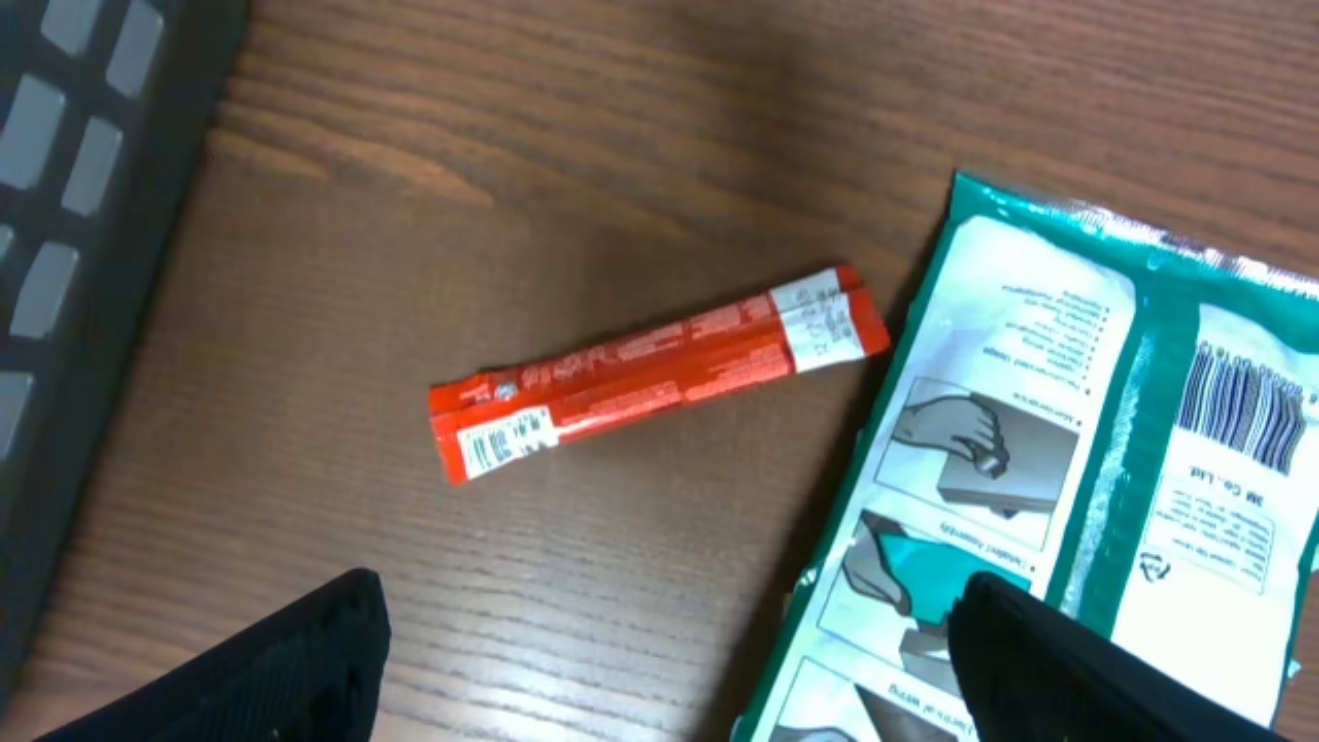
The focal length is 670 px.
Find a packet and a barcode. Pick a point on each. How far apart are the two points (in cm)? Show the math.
Packet: at (516, 411), depth ≈ 22.5 cm
Barcode: at (1243, 400), depth ≈ 20.3 cm
Gap across the image ≈ 22.7 cm
Depth gap = 22.5 - 20.3 = 2.2 cm
Distance = √(gap across the image² + depth gap²) = √(22.7² + 2.2²) = 22.8 cm
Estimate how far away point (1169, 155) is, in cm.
24.9
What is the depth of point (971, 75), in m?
0.250
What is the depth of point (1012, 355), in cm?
21.2
